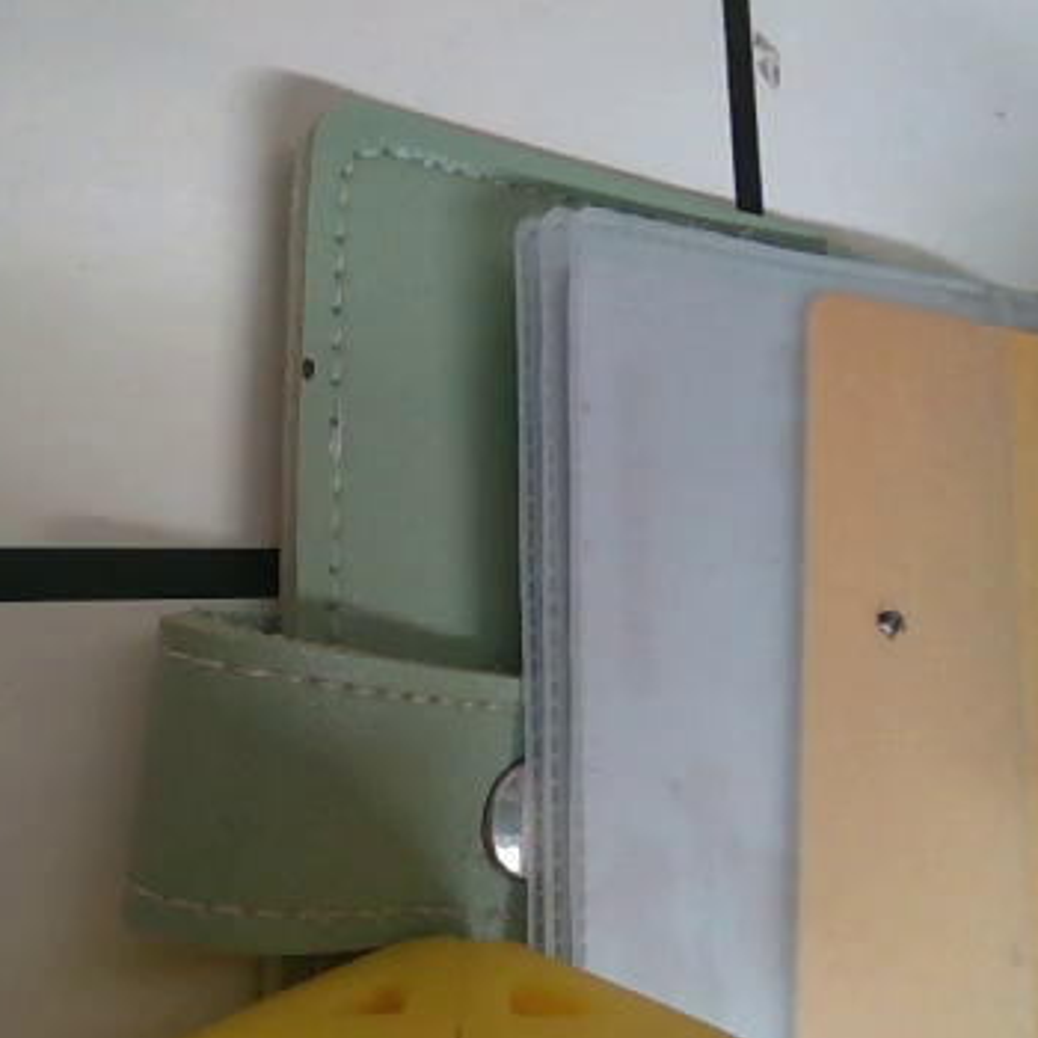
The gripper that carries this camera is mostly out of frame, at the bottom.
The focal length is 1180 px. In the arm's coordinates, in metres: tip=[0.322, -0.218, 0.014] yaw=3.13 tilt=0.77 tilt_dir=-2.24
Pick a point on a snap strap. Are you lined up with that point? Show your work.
Snap strap: at (315, 787)
Where the gripper would land if lowered vertically: (424, 983)
Gap right in the picture ≈ -0.015 m
Gap up in the picture ≈ 0.018 m
Picture right, in the arm's axes = (cos(yaw), sin(yaw)) = (cos(3.13), sin(3.13)) = (-1.000, 0.012)
Picture up, in the arm's axes = (-sin(yaw), cos(yaw)) = (-0.012, -1.000)
Move = gap right · picture right + gap up · picture up = -0.015 · (-1.000, 0.012) + 0.018 · (-0.012, -1.000) = (0.015, -0.018) m
New position = tip + move = (0.322, -0.218) + (0.015, -0.018) = (0.337, -0.236) m
Distance to move = √(0.015² + (-0.018)²) = 0.023 m
Lined up (within 0.02 m)? 0.023 ≥ 0.02, so no
